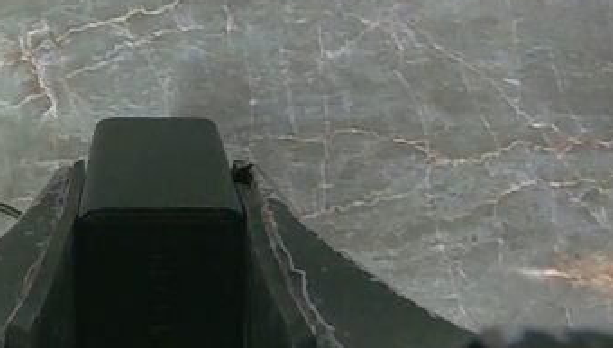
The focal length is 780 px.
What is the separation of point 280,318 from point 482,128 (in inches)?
5.41

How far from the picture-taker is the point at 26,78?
181 mm

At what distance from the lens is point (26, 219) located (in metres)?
0.108

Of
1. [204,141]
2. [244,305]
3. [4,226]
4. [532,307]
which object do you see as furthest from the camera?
[532,307]

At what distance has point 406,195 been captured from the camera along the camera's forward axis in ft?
0.678

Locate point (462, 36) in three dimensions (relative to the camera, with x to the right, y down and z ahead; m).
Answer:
(0.039, -0.035, 0.206)

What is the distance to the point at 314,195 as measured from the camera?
201 millimetres

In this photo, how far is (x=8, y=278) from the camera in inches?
3.44

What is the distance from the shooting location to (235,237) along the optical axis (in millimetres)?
118

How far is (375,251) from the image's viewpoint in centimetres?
20.6

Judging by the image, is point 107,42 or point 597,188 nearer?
point 107,42

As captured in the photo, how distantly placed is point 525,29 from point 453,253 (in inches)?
2.38

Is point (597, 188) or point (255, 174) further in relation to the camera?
point (597, 188)

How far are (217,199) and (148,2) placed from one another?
0.278ft

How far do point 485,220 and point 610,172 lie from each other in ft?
0.117

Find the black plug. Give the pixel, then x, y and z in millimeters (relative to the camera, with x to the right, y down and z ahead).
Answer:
(159, 273), at (-22, 15, 116)

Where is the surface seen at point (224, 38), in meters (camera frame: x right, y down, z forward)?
(-0.021, -0.034, 0.192)

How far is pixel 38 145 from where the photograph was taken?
0.184 metres
